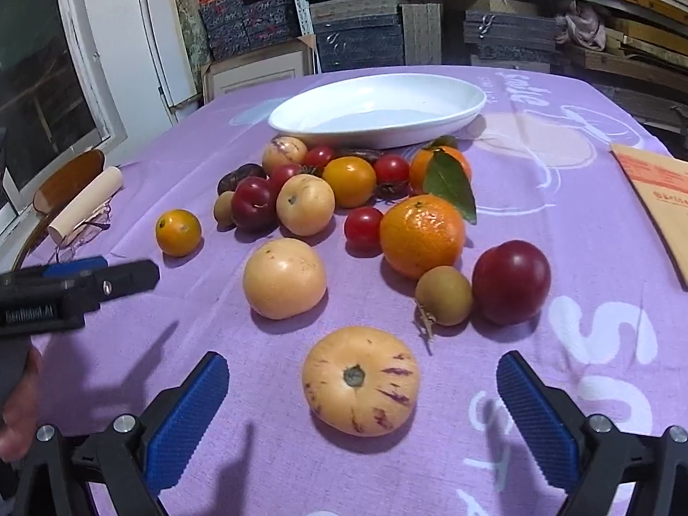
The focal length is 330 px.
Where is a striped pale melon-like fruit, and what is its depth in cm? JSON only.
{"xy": [361, 380], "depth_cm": 11.6}
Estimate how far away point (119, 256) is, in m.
0.257
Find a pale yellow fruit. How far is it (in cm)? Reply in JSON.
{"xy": [284, 278], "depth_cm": 15.8}
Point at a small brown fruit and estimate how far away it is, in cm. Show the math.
Position in the image: (444, 294)
Opposite edges: (429, 270), (456, 324)
Size in the image = √((456 - 429)² + (324 - 270)²) = 60 px
Actual size ≈ 2.9 cm
Distance = focal length · actual size / size in the image = 330 · 2.9 / 60 = 15.9 cm
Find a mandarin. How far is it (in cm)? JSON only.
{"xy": [422, 236], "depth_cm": 16.2}
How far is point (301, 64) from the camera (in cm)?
123.9
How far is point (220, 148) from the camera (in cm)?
41.0
